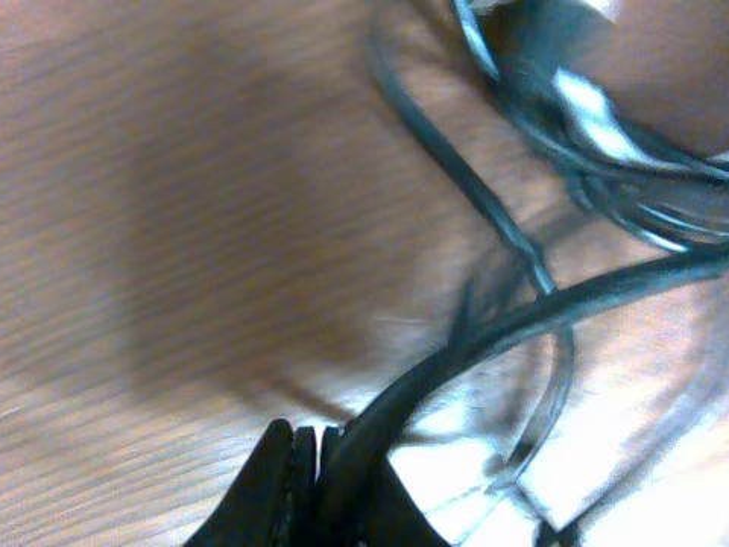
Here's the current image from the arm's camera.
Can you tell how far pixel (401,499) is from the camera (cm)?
6.6 cm
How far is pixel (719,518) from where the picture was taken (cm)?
14.3 cm
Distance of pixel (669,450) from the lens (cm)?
14.1 cm
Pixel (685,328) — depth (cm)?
14.0 cm
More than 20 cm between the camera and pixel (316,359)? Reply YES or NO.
NO
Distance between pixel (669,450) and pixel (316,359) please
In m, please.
0.099 m
